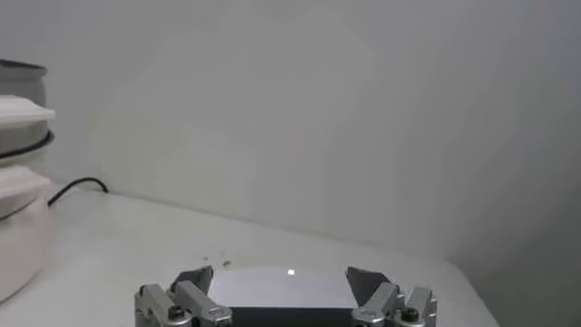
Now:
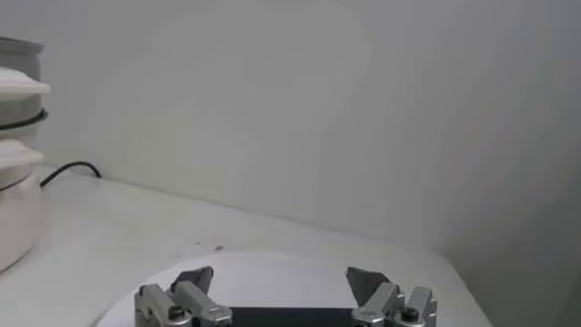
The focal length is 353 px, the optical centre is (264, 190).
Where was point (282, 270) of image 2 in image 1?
[290, 284]
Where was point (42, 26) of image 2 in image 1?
[46, 45]
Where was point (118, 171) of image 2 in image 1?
[125, 185]
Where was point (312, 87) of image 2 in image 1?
[315, 98]
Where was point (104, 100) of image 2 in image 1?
[109, 116]
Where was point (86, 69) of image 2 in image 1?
[90, 86]
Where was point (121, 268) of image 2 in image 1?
[129, 287]
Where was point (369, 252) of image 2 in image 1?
[377, 262]
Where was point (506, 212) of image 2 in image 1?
[515, 218]
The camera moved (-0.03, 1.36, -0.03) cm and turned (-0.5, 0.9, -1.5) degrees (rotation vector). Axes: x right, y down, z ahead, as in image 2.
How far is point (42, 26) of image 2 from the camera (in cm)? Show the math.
Same point in image 1: (46, 45)
Lens distortion: small
Corrected for the turn = (46, 45) rotated by (0.5, -0.9, 1.5) degrees = (41, 34)
Disparity in y = 34 - 26 = 8 px, too small to triangulate
Estimated depth: about 59.7 cm
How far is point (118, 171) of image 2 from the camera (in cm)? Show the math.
Same point in image 1: (125, 185)
Lens distortion: small
Corrected for the turn = (125, 185) rotated by (0.5, -0.9, 1.5) degrees = (119, 178)
Disparity in y = 178 - 171 = 7 px, too small to triangulate
Estimated depth: about 64.2 cm
